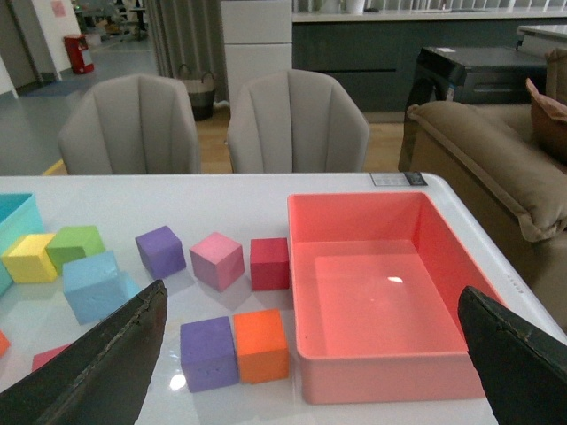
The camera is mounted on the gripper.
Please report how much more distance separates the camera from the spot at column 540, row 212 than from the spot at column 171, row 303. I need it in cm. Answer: 36.4cm
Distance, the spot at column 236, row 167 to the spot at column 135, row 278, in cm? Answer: 56.4cm
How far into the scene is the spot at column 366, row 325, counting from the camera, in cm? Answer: 50.8cm
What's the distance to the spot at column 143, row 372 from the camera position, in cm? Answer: 8.6cm
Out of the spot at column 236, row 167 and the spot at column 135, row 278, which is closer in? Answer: the spot at column 135, row 278
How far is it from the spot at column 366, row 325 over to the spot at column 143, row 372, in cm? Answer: 46.4cm
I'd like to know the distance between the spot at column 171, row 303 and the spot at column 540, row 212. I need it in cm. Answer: 94.1cm
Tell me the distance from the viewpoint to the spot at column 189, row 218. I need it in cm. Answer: 75.9cm
